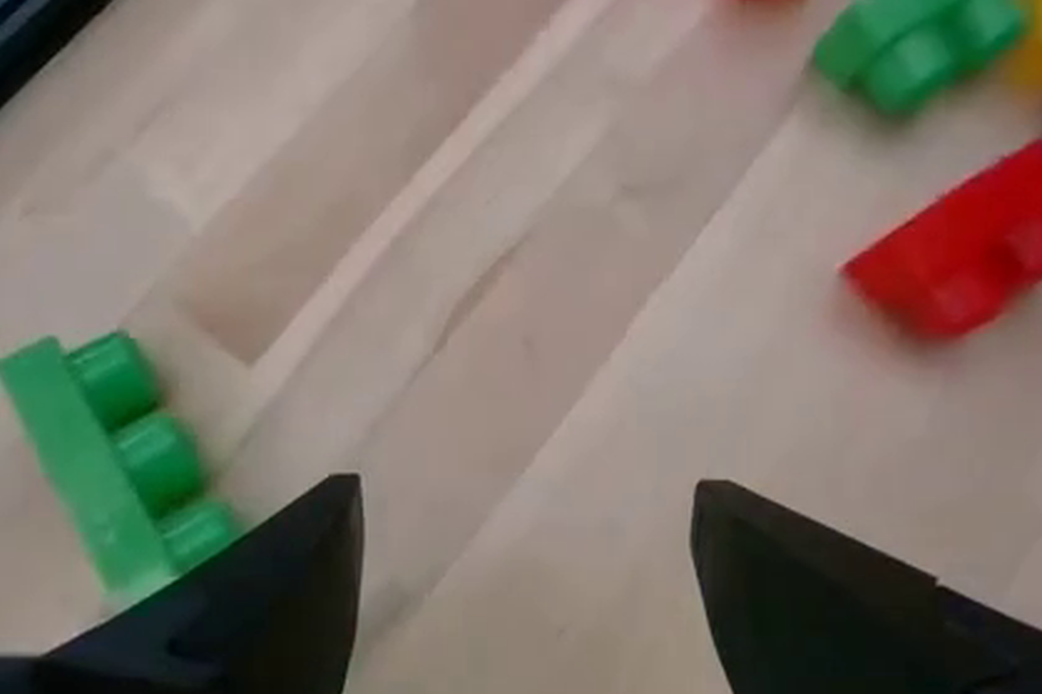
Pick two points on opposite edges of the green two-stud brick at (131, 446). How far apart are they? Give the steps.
Actual size ~ 3.9 cm
Endpoints: (55, 487), (178, 422)
Apparent size = sqrt((178 - 55)**2 + (487 - 422)**2) = 139 px
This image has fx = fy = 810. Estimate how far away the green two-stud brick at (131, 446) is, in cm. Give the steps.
Depth = focal length * actual size / apparent size = 810 * 3.9 / 139 = 22.7 cm
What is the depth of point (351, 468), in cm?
26.4
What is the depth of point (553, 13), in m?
0.31
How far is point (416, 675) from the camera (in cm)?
24.5
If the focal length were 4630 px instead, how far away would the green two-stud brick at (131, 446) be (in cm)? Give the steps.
Depth = focal length * actual size / apparent size = 4630 * 3.9 / 139 = 129.9 cm
